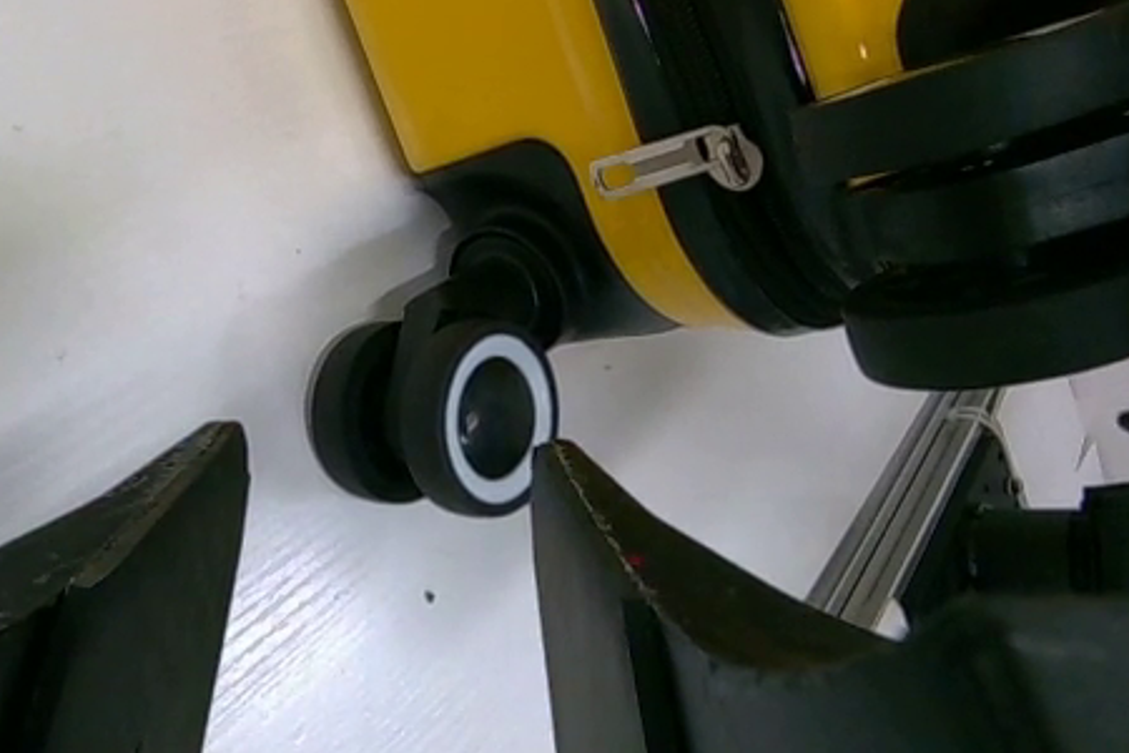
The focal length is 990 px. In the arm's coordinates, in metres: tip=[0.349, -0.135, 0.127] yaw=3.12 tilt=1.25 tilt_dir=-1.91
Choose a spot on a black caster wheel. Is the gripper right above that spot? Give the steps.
Black caster wheel: at (1117, 292)
Spot straight below the gripper: (71, 499)
Gap right in the image ~ 0.075 m
Gap up in the image ~ 0.025 m
Image right, in the arm's axes = (cos(yaw), sin(yaw)) = (cos(3.12), sin(3.12)) = (-1.000, 0.022)
Image up, in the arm's axes = (-sin(yaw), cos(yaw)) = (-0.022, -1.000)
Move = gap right * image right + gap up * image up = 0.075 * (-1.000, 0.022) + 0.025 * (-0.022, -1.000) = (-0.076, -0.023) m
New position = tip + move = (0.349, -0.135) + (-0.076, -0.023) = (0.273, -0.158) m
Distance to move = sqrt((-0.076)**2 + (-0.023)**2) = 0.079 m
Lined up (within 0.02 m)? 0.079 >= 0.02, so no
